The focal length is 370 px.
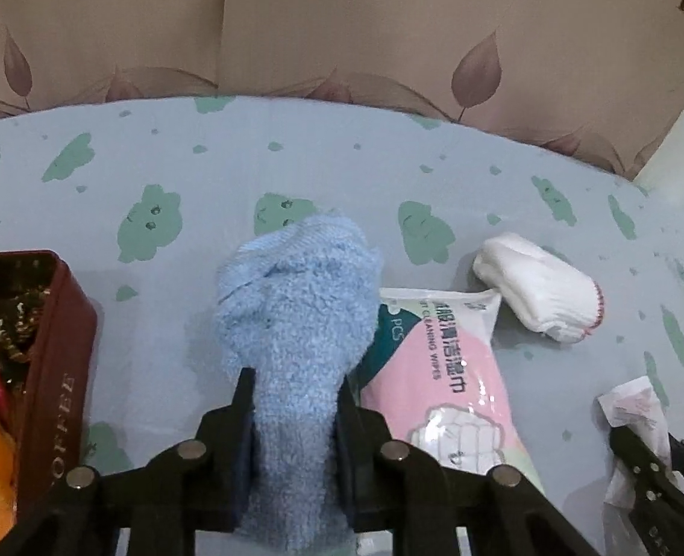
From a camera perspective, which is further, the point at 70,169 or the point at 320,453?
the point at 70,169

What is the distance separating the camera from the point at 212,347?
181mm

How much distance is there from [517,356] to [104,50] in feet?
1.457

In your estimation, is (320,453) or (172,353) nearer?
(320,453)

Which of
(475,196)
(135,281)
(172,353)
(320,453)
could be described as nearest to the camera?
(320,453)

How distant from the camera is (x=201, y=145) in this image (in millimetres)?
279

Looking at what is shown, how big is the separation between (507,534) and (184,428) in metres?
0.149

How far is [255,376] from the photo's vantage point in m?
0.106

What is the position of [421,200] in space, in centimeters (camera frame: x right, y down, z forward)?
(6.4, -6.1, 28.3)

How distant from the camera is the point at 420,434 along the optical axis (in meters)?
0.150

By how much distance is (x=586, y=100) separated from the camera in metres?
0.321

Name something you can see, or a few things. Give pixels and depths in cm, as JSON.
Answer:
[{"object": "beige leaf-print curtain", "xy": [298, 14], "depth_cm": 26.2}, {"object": "pink wipes pack", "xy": [443, 381], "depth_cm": 16.0}, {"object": "rolled white glove", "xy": [539, 298], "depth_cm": 19.4}, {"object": "fluffy blue sock", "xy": [298, 321], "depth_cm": 11.2}]

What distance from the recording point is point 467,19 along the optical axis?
0.272 metres

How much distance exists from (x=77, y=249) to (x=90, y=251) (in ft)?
0.037

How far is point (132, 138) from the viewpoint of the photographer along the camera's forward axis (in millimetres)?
273

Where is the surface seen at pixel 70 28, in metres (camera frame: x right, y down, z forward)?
(-0.255, -0.252, 0.226)

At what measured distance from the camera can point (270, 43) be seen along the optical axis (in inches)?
11.19

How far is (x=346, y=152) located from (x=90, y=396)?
0.263m
